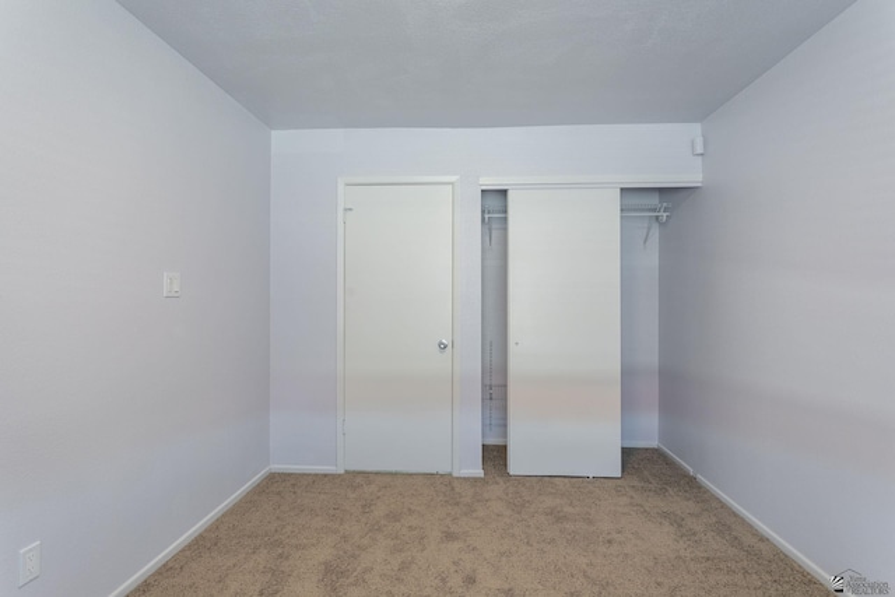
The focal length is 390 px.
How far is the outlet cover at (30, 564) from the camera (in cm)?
129.2
